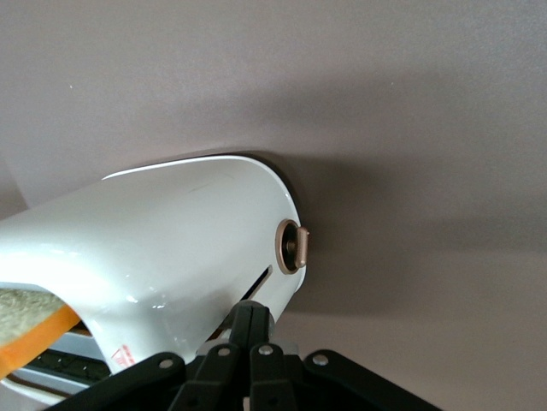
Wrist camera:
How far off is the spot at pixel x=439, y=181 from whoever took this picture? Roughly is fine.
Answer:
Roughly 22 centimeters from the viewpoint.
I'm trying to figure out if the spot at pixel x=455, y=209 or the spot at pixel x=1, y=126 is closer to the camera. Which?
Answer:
That would be the spot at pixel x=455, y=209.
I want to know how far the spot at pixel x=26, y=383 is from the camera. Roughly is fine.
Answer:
About 23 centimeters.
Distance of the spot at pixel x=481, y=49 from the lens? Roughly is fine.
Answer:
19 centimeters, roughly.
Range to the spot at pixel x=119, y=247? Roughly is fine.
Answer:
The spot at pixel x=119, y=247 sits about 15 centimeters away.
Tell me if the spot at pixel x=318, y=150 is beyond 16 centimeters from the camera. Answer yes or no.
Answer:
Yes
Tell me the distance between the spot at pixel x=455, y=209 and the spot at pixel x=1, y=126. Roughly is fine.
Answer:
roughly 50 centimeters
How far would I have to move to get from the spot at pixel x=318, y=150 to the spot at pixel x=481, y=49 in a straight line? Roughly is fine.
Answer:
They're about 12 centimeters apart.
